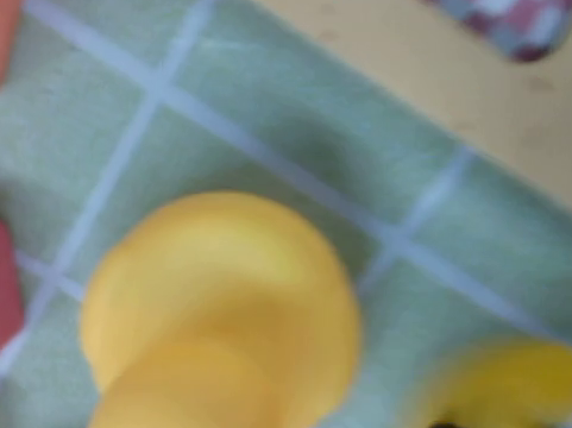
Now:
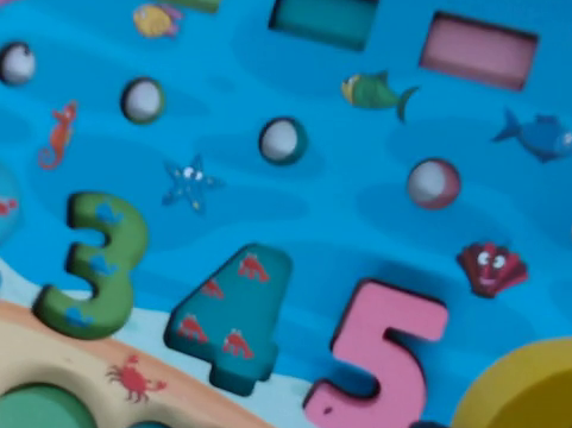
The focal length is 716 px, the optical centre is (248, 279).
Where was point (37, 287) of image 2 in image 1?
out of view
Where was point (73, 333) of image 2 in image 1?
out of view
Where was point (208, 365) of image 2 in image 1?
out of view
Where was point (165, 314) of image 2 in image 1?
out of view
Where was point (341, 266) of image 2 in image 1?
out of view
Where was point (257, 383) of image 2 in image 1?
out of view
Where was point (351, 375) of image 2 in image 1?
out of view
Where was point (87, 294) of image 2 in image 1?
out of view
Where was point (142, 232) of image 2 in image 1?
out of view
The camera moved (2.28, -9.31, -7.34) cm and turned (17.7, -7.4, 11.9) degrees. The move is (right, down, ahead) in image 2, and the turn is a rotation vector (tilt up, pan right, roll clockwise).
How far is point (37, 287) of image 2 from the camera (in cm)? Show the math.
Same point in image 1: out of view, so can't triangulate
Estimated depth ≈ 19.4 cm
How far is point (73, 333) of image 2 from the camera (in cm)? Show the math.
Same point in image 1: out of view, so can't triangulate
Estimated depth ≈ 19.2 cm
